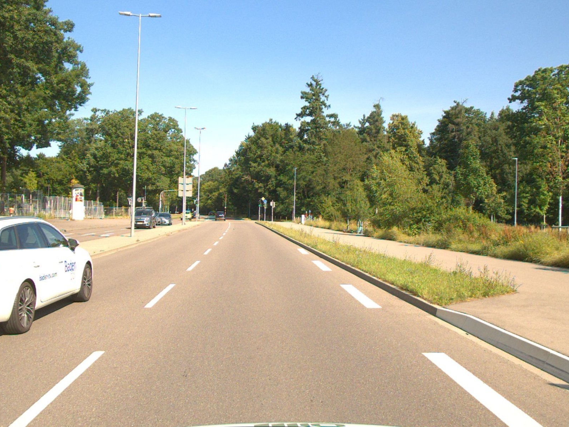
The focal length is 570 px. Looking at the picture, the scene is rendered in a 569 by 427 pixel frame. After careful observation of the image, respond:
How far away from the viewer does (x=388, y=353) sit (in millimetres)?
6403

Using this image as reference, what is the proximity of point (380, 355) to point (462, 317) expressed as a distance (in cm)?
232

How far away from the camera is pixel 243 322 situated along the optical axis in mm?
8093

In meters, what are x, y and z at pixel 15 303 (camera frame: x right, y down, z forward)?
(-3.29, 1.05, 6.93)

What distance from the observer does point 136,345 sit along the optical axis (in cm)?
664

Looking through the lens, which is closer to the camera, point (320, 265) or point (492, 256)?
point (320, 265)

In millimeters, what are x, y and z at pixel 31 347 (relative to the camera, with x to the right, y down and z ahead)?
(-2902, 1465, 6522)

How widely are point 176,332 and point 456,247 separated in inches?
773

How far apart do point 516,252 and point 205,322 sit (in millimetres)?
15398

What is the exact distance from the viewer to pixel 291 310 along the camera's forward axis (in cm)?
924

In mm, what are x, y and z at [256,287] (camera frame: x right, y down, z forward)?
(-581, 1449, 11852)

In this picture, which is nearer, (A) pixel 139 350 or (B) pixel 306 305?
(A) pixel 139 350

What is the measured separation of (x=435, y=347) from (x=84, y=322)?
4714mm

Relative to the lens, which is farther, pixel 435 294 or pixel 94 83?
pixel 94 83

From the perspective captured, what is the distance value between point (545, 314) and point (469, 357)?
2653mm

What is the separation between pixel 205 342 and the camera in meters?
6.90

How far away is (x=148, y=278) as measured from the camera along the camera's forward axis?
13.3m

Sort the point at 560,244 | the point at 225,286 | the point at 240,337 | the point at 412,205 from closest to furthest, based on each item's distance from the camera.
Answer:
the point at 240,337 < the point at 225,286 < the point at 560,244 < the point at 412,205

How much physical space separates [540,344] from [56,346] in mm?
5371

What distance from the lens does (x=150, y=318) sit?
27.2 feet

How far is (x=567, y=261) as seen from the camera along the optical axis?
17574 mm

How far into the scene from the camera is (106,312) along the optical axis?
8.90 metres

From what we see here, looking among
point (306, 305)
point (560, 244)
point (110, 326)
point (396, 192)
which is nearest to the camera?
point (110, 326)
